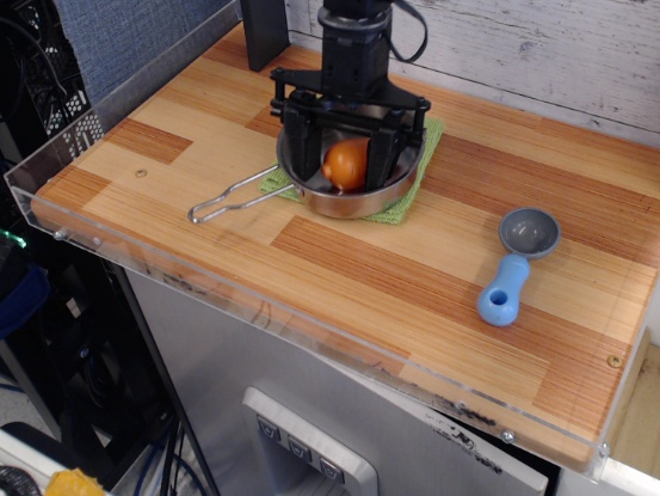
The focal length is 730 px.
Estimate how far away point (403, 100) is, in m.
0.42
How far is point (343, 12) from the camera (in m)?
0.40
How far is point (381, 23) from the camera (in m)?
0.40
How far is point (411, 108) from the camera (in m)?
0.42
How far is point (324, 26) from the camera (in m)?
0.40
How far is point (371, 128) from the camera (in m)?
0.44
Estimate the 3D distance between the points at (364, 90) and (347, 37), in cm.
3.2
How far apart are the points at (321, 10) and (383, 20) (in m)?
0.04
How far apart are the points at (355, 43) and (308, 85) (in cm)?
4.3
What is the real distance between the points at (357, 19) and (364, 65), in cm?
2.6
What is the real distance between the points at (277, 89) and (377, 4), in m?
0.09
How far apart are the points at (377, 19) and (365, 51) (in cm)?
1.9
